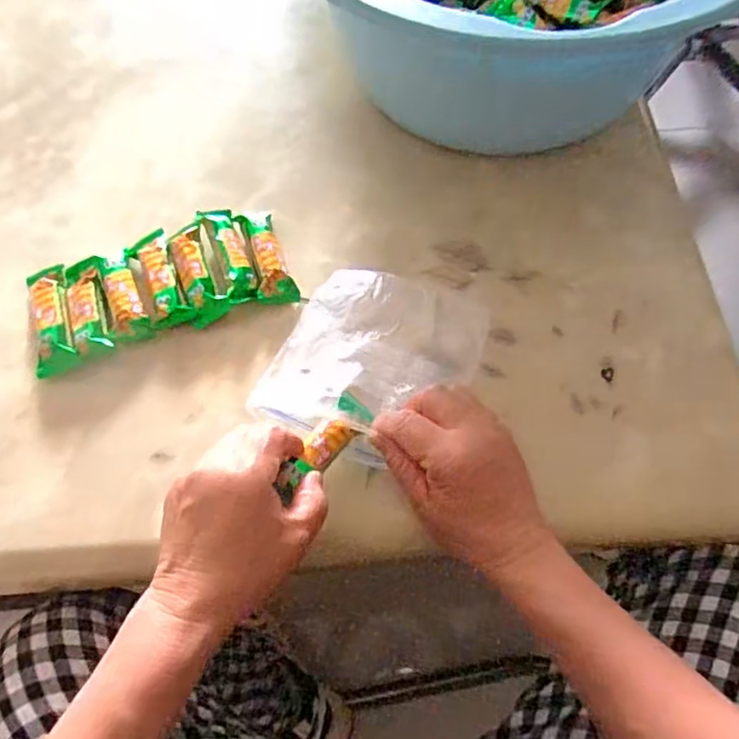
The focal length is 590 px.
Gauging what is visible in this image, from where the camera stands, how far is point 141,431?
1.378 feet

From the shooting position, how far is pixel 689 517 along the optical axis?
0.431 metres

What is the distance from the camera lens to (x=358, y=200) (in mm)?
514

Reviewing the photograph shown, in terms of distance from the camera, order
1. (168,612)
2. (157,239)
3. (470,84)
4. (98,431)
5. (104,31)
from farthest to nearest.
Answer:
(104,31), (470,84), (157,239), (98,431), (168,612)

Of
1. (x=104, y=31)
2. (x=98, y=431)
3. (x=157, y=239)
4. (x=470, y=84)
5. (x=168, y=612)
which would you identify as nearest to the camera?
(x=168, y=612)

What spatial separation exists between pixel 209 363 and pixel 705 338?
36.7cm

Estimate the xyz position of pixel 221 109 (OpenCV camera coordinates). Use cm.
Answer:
(-13.7, -24.1, 55.0)

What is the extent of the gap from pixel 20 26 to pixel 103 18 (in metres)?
0.082

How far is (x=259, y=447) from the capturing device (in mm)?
325

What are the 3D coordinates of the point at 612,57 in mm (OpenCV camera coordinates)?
(197, -253, 482)

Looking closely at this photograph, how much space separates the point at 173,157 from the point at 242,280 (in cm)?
16.4

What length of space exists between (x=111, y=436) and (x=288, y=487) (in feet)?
0.478

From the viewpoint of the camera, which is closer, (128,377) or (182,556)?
(182,556)

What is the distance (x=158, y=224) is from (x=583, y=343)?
1.179ft

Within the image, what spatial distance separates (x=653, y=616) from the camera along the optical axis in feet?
1.412

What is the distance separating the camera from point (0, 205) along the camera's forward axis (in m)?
0.512

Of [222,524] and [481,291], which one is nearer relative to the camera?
[222,524]

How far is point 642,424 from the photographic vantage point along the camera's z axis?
0.426 meters

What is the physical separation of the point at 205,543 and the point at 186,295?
8.21 inches

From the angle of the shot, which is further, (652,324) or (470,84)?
(470,84)

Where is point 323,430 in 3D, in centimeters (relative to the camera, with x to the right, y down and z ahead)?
(-3.0, 3.9, 38.4)

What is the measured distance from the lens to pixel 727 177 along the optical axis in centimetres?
112.6

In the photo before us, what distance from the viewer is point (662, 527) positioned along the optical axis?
431 mm
